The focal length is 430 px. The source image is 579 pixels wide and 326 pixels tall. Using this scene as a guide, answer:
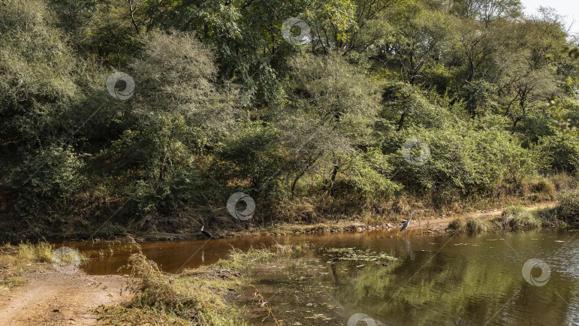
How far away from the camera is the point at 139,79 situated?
730 inches

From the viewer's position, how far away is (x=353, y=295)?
9.63 m

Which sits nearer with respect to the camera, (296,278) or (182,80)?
(296,278)

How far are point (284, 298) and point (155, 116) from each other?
35.1 ft

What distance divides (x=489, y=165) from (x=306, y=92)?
32.4 feet

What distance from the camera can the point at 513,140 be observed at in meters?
26.0

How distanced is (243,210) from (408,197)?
801cm

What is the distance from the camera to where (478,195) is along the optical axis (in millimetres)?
21387

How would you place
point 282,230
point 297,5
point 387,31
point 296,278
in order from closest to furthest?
1. point 296,278
2. point 282,230
3. point 297,5
4. point 387,31

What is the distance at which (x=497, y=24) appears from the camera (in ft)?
108

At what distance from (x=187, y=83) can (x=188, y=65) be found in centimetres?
75

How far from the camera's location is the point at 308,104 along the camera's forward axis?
19.3 meters

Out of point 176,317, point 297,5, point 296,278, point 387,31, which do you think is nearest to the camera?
point 176,317

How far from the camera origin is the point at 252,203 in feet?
60.8

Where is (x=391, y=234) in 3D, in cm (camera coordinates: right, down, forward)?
(405, 285, 1717)

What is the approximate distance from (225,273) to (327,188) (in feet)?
31.7

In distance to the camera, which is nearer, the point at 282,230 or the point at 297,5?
the point at 282,230

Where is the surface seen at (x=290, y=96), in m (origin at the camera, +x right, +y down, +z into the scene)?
(0.04, -3.53, 22.82)

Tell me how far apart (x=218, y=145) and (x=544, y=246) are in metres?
12.9

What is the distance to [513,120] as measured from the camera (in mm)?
30598

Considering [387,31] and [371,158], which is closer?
[371,158]

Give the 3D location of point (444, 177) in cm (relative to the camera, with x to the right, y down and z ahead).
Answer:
(759, 72, 2125)

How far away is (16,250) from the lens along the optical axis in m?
13.8
